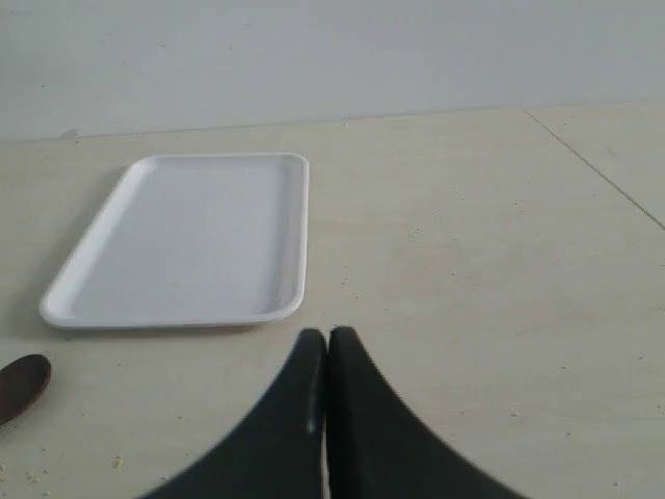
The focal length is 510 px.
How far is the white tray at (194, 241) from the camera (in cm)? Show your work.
True size ≈ 19.4 cm
Edges: (79, 243), (306, 237)
Size in pixels = √((306 − 79)² + (243 − 237)²) = 227 px
Distance from the camera = focal length × true size ÷ size in pixels = 510 × 19.4 ÷ 227 = 43.6 cm
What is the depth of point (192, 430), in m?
0.304
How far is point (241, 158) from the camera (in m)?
0.573
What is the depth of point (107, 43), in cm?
58.2
